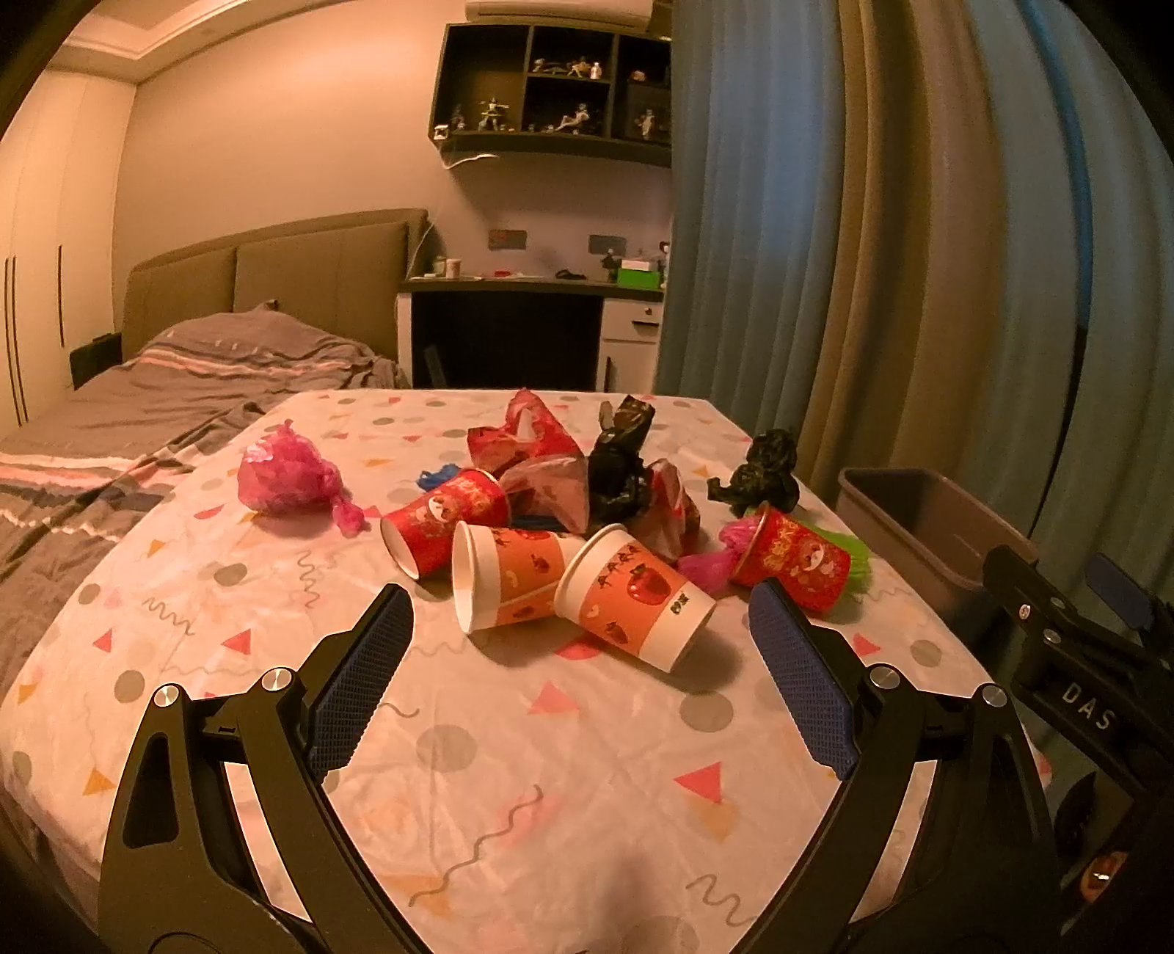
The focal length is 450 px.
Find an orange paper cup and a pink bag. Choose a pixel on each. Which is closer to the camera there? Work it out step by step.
Orange paper cup: pixel (507, 574), depth ≈ 24.9 cm
Pink bag: pixel (283, 475), depth ≈ 33.0 cm
Comparison: 24.9 < 33.0
Answer: orange paper cup
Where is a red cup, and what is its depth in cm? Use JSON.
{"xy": [813, 568], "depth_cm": 28.3}
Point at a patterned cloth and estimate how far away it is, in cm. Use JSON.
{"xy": [536, 789], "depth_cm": 17.6}
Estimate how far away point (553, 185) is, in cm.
172.7
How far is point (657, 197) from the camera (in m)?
1.80
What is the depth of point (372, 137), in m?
1.46
